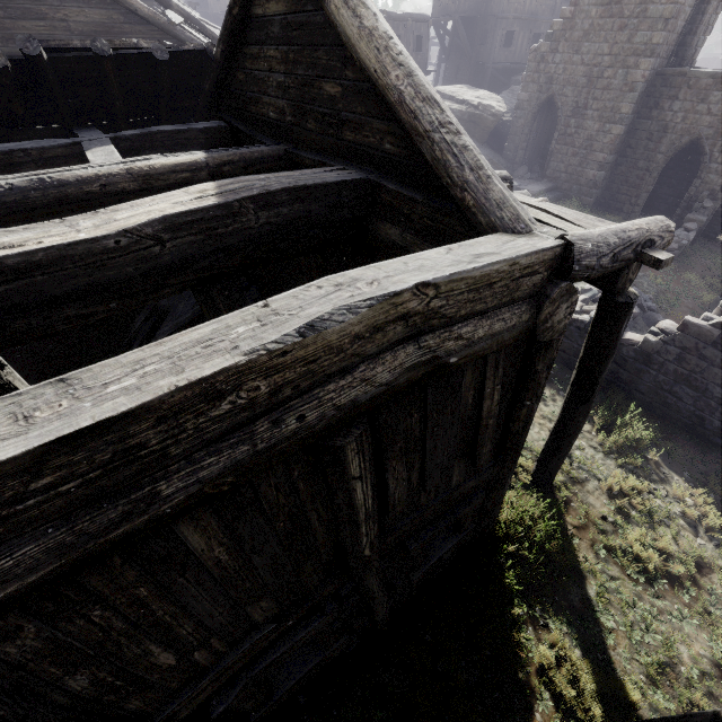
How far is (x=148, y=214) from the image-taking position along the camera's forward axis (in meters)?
3.18

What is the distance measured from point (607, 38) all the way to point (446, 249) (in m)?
22.4

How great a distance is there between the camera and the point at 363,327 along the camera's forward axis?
209 cm

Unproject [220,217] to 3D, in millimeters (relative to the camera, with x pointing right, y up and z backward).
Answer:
(-1337, 1369, -3436)

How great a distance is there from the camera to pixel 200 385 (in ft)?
5.40

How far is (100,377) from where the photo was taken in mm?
1642

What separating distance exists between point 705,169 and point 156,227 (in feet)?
76.5

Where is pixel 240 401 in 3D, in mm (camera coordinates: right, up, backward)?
(-610, -203, -1832)

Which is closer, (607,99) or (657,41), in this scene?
(657,41)

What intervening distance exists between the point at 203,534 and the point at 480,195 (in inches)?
127

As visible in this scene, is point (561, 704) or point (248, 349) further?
point (561, 704)

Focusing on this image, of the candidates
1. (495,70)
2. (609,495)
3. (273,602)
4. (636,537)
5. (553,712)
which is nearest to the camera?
(273,602)

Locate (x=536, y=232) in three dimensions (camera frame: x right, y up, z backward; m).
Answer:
(1.42, 1.04, -2.93)

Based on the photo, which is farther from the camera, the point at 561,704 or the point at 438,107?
the point at 561,704

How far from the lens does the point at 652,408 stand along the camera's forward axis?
10.1m

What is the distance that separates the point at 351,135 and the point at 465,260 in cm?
288

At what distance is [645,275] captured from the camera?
15.0 m

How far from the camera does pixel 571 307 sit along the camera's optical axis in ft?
10.6

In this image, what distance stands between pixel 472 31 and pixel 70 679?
135ft

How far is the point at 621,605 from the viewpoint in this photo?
6.28 m

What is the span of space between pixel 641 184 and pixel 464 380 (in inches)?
885

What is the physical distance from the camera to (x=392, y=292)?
210 cm

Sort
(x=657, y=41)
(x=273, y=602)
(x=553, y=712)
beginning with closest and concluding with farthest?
(x=273, y=602) < (x=553, y=712) < (x=657, y=41)
